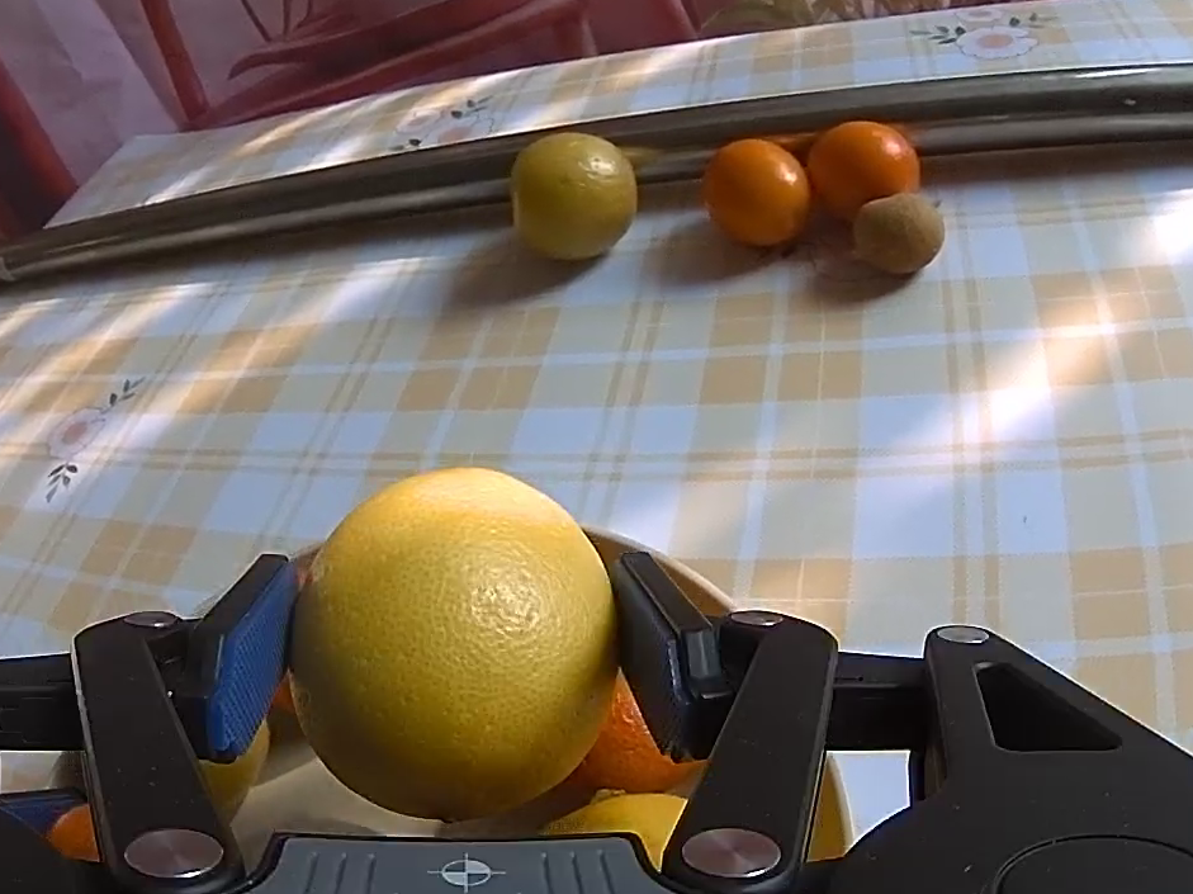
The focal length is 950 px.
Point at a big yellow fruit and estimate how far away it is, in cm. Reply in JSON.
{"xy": [451, 654], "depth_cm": 11.5}
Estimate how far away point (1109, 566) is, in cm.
18.5
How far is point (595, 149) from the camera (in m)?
0.333
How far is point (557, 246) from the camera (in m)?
0.339
